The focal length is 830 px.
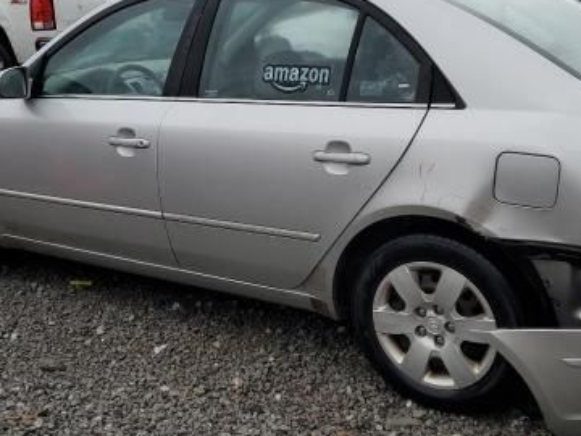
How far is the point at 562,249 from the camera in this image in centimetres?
254

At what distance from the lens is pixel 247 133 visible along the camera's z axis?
3.19 meters

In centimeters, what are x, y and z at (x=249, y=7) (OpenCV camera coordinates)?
(-17, -87, 340)

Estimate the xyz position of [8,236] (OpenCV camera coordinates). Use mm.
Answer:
(-1425, 93, 4242)

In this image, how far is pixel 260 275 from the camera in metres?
3.33

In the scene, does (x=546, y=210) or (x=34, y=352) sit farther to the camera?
(x=34, y=352)

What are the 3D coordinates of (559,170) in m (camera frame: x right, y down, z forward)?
(0.82, -0.15, 2.52)

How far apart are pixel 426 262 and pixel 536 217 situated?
1.40 ft

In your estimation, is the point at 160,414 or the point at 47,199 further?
the point at 47,199

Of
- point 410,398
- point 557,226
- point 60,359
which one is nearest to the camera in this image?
point 557,226

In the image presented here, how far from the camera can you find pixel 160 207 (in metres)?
3.50

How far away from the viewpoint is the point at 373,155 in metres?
2.88

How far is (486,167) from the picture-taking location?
264 centimetres

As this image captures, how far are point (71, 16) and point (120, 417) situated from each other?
7089 mm

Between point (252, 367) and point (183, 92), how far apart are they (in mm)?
1173

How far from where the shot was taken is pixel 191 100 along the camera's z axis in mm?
3430

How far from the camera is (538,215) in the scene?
2561 mm

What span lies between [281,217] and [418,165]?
2.01 feet

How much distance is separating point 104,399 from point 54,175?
3.75ft

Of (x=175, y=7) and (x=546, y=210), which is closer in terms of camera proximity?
(x=546, y=210)

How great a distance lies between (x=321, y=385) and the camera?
3283 millimetres

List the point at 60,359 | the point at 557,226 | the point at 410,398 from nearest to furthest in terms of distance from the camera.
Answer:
the point at 557,226 → the point at 410,398 → the point at 60,359

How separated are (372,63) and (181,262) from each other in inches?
47.6
